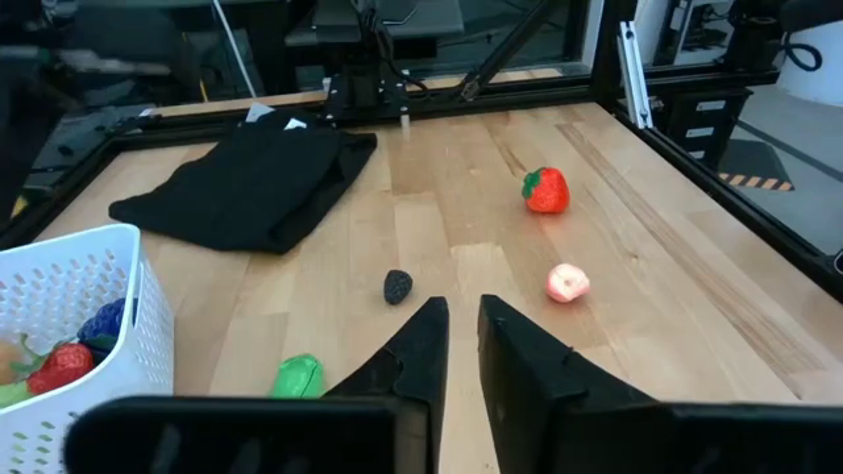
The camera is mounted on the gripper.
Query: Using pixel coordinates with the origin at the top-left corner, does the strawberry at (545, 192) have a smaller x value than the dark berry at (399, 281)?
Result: no
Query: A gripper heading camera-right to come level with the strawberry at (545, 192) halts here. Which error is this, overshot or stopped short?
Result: stopped short
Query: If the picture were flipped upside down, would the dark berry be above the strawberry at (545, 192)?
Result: yes
